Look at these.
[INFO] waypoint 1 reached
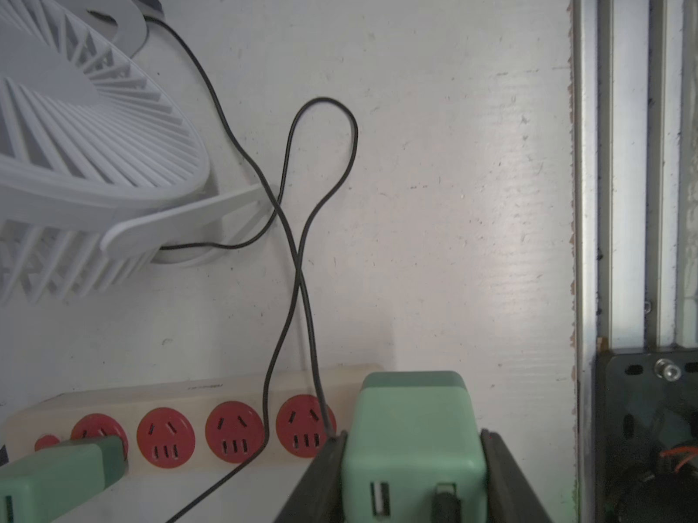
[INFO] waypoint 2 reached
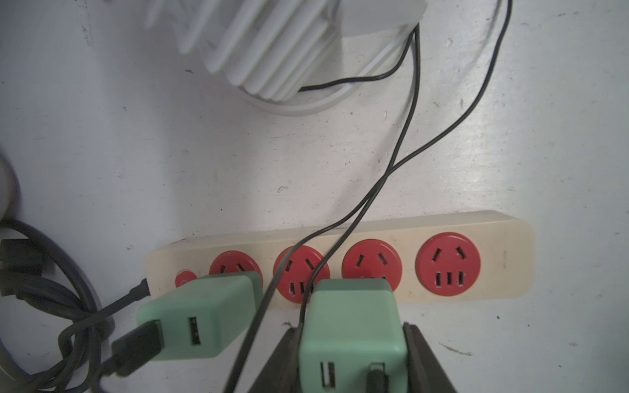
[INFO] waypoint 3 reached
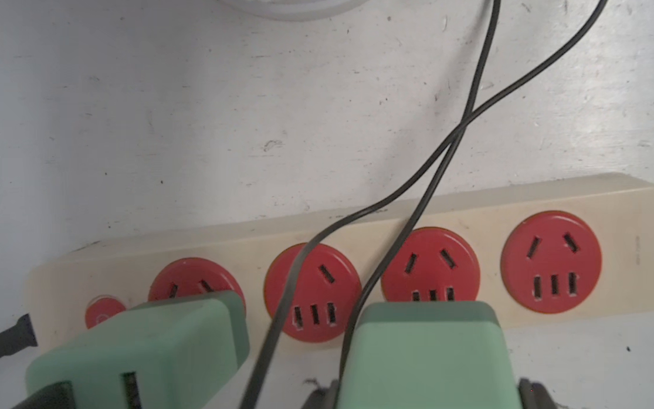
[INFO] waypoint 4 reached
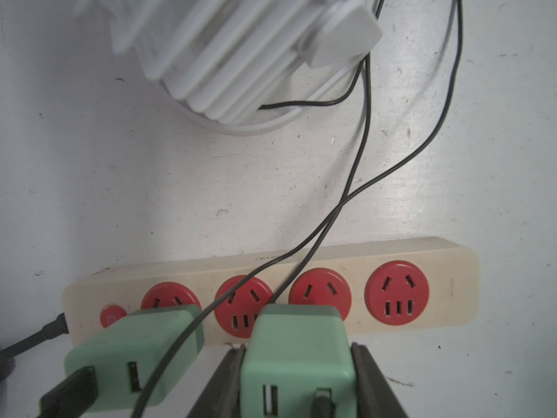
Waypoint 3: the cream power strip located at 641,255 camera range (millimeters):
134
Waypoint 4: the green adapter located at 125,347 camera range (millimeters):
91
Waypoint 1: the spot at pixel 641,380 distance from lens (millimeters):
155
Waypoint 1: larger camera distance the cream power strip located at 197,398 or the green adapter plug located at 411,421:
cream power strip
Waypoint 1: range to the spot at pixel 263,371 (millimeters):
211
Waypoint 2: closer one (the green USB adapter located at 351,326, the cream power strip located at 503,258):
green USB adapter
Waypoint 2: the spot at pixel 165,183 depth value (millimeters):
173
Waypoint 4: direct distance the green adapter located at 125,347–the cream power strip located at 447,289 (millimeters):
170
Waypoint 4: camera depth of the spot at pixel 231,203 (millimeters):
158
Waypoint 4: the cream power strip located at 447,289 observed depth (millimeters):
141
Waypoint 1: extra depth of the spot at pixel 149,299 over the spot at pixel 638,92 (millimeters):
63
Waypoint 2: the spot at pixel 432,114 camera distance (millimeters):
145
